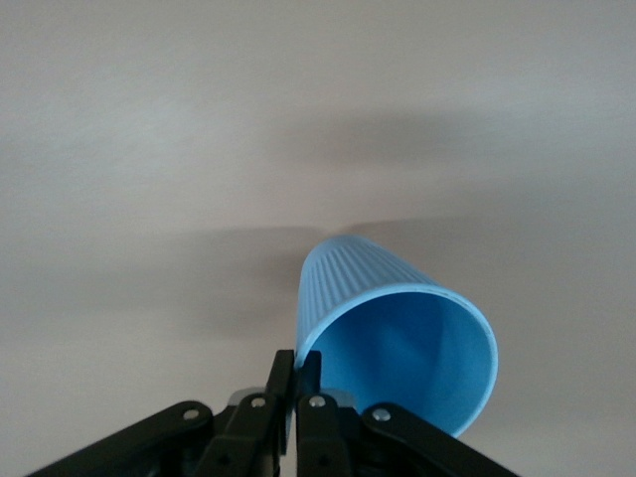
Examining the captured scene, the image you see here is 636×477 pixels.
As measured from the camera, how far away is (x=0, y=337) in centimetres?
28.0

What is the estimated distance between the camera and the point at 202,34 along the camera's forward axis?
240 millimetres

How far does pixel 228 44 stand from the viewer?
0.795 ft

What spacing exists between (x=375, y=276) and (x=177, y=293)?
18.3 cm

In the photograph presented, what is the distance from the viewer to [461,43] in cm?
25.2

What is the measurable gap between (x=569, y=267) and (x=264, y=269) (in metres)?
0.238

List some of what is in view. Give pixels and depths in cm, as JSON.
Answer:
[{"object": "cup", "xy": [397, 318], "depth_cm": 23.5}]

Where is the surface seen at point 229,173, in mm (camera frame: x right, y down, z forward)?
(-63, -47, 263)

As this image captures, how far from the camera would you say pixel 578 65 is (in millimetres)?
262

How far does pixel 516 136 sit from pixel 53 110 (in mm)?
311

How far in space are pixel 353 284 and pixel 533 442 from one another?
0.309 meters

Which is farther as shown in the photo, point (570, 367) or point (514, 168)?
point (570, 367)

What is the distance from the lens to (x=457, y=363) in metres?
0.177

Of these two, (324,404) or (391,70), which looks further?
(391,70)

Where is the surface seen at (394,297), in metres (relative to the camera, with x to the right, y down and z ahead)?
(0.046, 0.035, 0.245)

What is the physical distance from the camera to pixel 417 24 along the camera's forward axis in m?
0.248

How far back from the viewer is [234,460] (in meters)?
0.085
